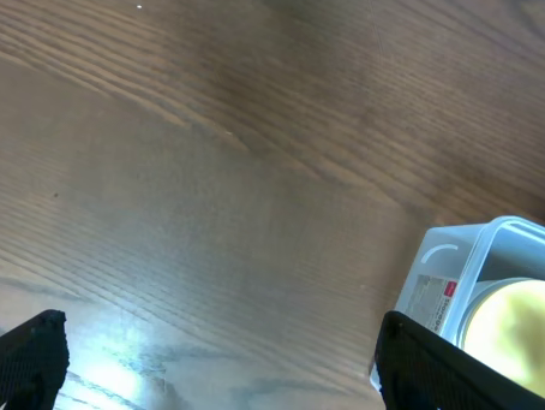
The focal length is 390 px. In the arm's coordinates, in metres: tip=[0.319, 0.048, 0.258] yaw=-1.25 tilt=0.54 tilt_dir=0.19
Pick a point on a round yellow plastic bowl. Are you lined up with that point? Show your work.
Round yellow plastic bowl: pixel (532, 326)
Spot straight below the gripper: (190, 254)
Offset right in the image ≈ 0.277 m
Offset up in the image ≈ -0.052 m
Image right, in the arm's axes = (cos(yaw), sin(yaw)) = (cos(-1.25), sin(-1.25)) = (0.315, -0.949)
Image up, in the arm's axes = (-sin(yaw), cos(yaw)) = (0.949, 0.315)
Move = offset right × image right + offset up × image up = 0.277 × (0.315, -0.949) + (-0.052) × (0.949, 0.315) = (0.038, -0.279) m
Goal = tip + move = (0.319, 0.048) + (0.038, -0.279) = (0.357, -0.231) m
Distance to move = √(0.038² + (-0.279)²) = 0.282 m
Lined up (within 0.02 m)? 0.282 ≥ 0.02, so no
